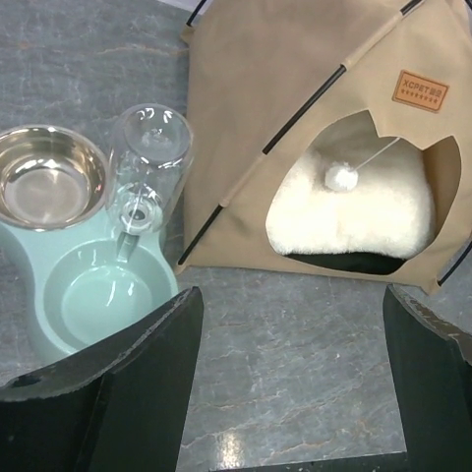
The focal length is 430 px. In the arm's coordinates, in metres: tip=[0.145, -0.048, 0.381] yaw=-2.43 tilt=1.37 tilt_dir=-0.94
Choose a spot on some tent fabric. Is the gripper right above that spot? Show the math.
Tent fabric: at (301, 63)
Going straight down, the gripper lands at: (151, 400)
Error right in the picture ~ 0.073 m
Error up in the picture ~ 0.308 m
Picture right, in the arm's axes = (cos(yaw), sin(yaw)) = (cos(-2.43), sin(-2.43)) = (-0.757, -0.653)
Picture up, in the arm's axes = (-sin(yaw), cos(yaw)) = (0.653, -0.757)
Move = error right * picture right + error up * picture up = 0.073 * (-0.757, -0.653) + 0.308 * (0.653, -0.757) = (0.146, -0.281) m
Goal = tip + move = (0.145, -0.048) + (0.146, -0.281) = (0.291, -0.329) m
Distance to move = sqrt(0.146**2 + (-0.281)**2) = 0.317 m
Lined up (within 0.02 m)? 0.317 >= 0.02, so no
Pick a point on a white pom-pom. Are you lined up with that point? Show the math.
White pom-pom: at (341, 176)
Going straight down, the gripper lands at: (151, 400)
Error right in the picture ~ 0.172 m
Error up in the picture ~ 0.258 m
Picture right, in the arm's axes = (cos(yaw), sin(yaw)) = (cos(-2.43), sin(-2.43)) = (-0.757, -0.653)
Picture up, in the arm's axes = (-sin(yaw), cos(yaw)) = (0.653, -0.757)
Move = error right * picture right + error up * picture up = 0.172 * (-0.757, -0.653) + 0.258 * (0.653, -0.757) = (0.038, -0.308) m
Goal = tip + move = (0.145, -0.048) + (0.038, -0.308) = (0.183, -0.356) m
Distance to move = sqrt(0.038**2 + (-0.308)**2) = 0.310 m
Lined up (within 0.02 m)? 0.310 >= 0.02, so no
